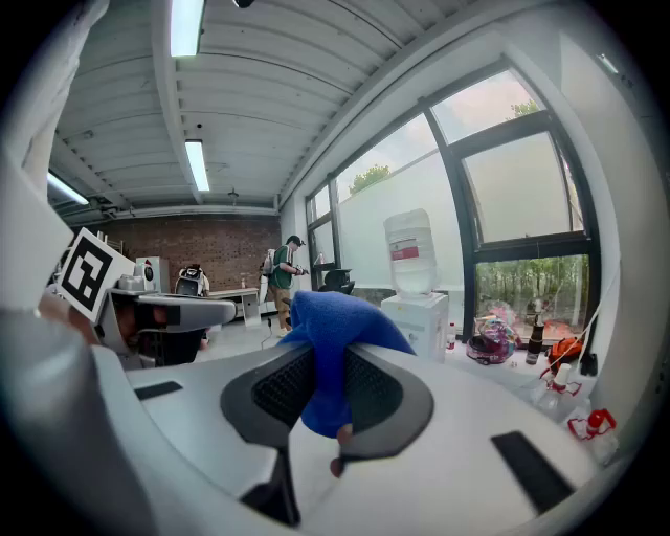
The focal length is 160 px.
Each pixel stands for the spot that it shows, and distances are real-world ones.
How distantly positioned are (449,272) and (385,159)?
4.585 feet

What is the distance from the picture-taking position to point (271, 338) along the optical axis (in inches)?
90.29

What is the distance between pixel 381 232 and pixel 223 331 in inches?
129.57

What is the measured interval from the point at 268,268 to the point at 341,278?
1.37 m

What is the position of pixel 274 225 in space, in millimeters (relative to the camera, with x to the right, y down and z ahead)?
(-1508, -1030, 3897)

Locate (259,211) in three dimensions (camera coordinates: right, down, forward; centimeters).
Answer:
(-175.0, -126.4, 344.6)

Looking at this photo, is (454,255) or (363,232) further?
(363,232)

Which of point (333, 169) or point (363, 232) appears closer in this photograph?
point (363, 232)

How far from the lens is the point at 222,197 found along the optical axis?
9.858ft

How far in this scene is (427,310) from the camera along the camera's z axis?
661 mm

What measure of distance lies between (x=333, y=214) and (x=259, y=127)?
1.60 meters

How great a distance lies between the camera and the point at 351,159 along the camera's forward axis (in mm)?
2014

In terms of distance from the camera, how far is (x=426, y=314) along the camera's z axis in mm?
667

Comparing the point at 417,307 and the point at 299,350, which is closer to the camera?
the point at 299,350

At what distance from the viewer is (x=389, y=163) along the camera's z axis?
5.041ft

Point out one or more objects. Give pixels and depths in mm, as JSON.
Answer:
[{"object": "cloth", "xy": [333, 341], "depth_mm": 95}, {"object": "dispenser", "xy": [415, 314], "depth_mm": 716}]

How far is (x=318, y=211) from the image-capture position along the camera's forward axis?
298.8 centimetres

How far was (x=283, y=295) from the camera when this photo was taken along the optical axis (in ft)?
7.53
